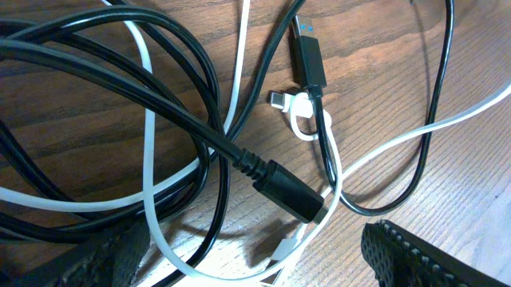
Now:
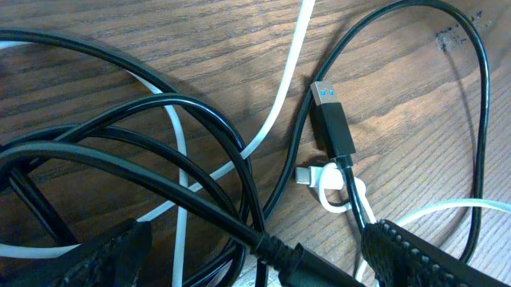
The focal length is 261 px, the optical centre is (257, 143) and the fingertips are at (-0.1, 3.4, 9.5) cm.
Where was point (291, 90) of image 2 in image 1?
[257, 20]
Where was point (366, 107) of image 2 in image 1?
[330, 46]
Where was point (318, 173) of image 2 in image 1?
[290, 100]
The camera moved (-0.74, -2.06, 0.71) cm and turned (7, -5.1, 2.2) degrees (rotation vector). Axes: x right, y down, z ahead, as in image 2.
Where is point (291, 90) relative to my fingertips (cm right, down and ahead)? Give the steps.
Match in image 1: (257, 20)
Lens distortion: small
Corrected for the turn = (257, 20) rotated by (-7, 5.1, -2.2) degrees = (276, 56)
Shift in y = 56 − 90 = -34 px
Pixels from centre = 56 − 143 = -87 px
Depth = (focal length × move down − pixels from centre × move ahead) / shift = (261 × (-2.06) − (-87) × 0.71) / (-34) = (-537.66 − (-61.77)) / (-34) = -475.89 / (-34) = 14.0 cm
Right of the camera = (x − centre x) × depth / focal length = (291 − 257) × 14.0 / 261 = 1.8 cm
Down from the camera = (y − centre y) × depth / focal length = (90 − 143) × 14.0 / 261 = -2.8 cm
From the fingertips = (right, down, depth) − fingertips = (1.8, -2.8, 14.0) − (-0.1, 3.4, 9.5) = (1.9, -6.2, 4.5) cm
Would the fingertips close on that exact spot? no
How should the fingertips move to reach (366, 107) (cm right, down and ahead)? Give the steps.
Match in image 1: (330, 46)
Lens distortion: small
Corrected for the turn = (330, 46) rotated by (-7, 5.1, -2.2) degrees = (349, 76)
Shift in y = 76 − 107 = -31 px
Pixels from centre = 76 − 143 = -67 px
Depth = (focal length × move down − pixels from centre × move ahead) / shift = (261 × (-2.06) − (-67) × 0.71) / (-31) = (-537.66 − (-47.57)) / (-31) = -490.09 / (-31) = 15.8 cm
Right of the camera = (x − centre x) × depth / focal length = (366 − 257) × 15.8 / 261 = 6.6 cm
Down from the camera = (y − centre y) × depth / focal length = (107 − 143) × 15.8 / 261 = -2.2 cm
From the fingertips = (right, down, depth) − fingertips = (6.6, -2.2, 15.8) − (-0.1, 3.4, 9.5) = (6.7, -5.6, 6.3) cm
Would the fingertips close on that exact spot? no
